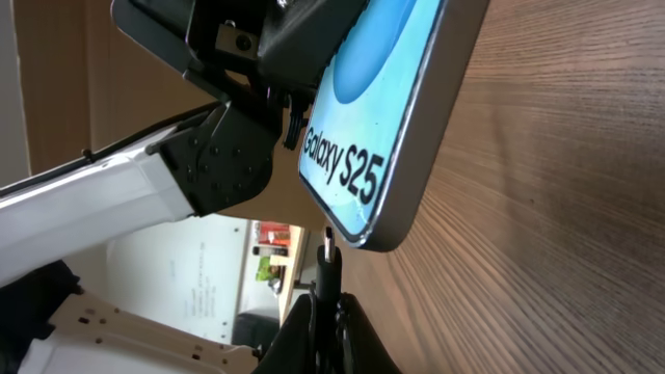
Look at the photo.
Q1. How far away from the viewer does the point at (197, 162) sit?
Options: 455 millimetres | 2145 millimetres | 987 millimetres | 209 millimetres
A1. 209 millimetres

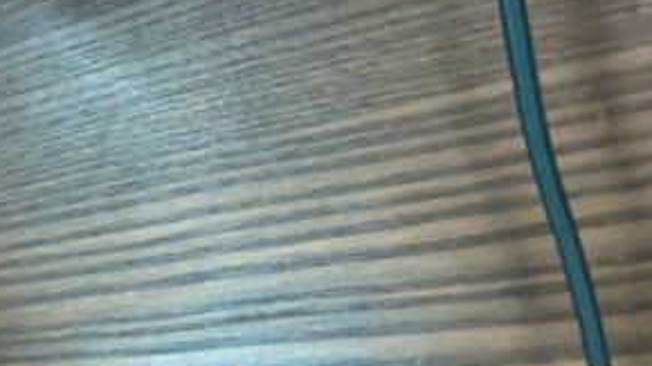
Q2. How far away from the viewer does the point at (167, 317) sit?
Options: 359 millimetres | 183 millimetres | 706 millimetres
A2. 183 millimetres

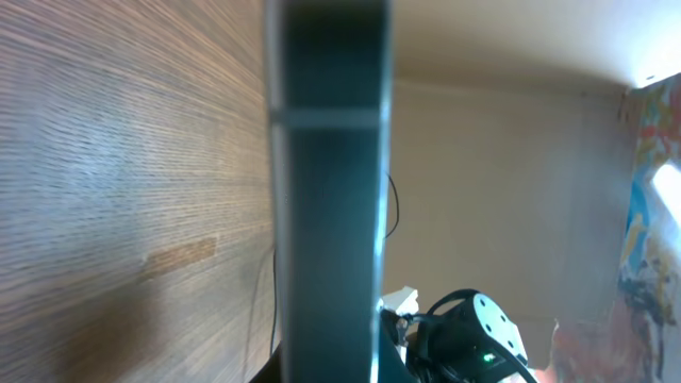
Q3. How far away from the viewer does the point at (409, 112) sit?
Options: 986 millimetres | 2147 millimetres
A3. 986 millimetres

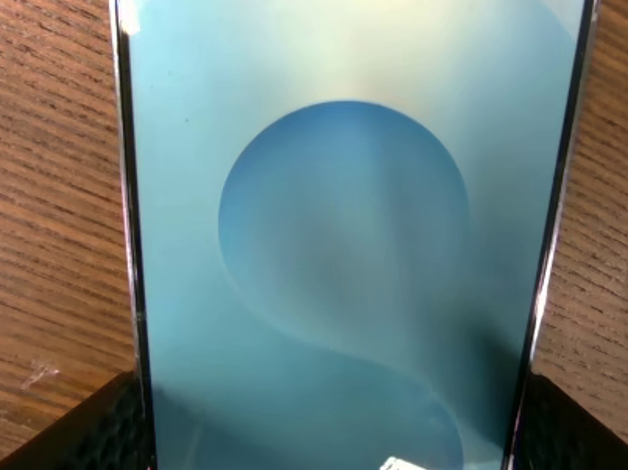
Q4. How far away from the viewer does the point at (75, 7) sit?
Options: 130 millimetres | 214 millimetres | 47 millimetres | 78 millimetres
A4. 78 millimetres

